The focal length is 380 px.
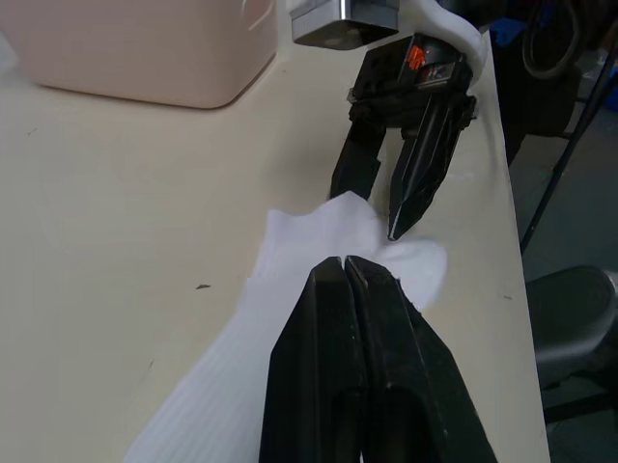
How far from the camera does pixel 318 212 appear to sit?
22.4cm

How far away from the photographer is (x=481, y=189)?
25.2cm

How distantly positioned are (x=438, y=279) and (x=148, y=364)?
14.7 centimetres

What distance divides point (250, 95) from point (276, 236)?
19.1 cm

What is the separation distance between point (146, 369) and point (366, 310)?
0.455ft

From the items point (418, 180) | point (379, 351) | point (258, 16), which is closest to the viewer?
point (379, 351)

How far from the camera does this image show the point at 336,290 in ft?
0.245

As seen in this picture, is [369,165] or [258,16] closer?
[369,165]

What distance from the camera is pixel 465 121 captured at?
197mm

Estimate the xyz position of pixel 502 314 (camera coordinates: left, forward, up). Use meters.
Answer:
(-0.096, 0.188, -0.042)

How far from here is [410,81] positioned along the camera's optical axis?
0.620 feet

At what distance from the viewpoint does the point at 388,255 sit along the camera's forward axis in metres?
0.203

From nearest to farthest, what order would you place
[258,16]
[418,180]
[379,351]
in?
[379,351], [418,180], [258,16]

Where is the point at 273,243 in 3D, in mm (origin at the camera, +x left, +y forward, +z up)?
(20, 217, -7)

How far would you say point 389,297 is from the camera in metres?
0.073

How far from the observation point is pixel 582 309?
0.316 metres

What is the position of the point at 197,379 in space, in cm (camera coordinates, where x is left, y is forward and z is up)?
(4.9, 16.6, -6.5)

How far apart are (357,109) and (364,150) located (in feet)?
0.080

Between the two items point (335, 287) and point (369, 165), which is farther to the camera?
point (369, 165)

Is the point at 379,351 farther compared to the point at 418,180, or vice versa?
the point at 418,180

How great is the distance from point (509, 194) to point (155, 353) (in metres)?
0.232

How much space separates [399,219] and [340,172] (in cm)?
5.2

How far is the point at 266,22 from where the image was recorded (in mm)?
354
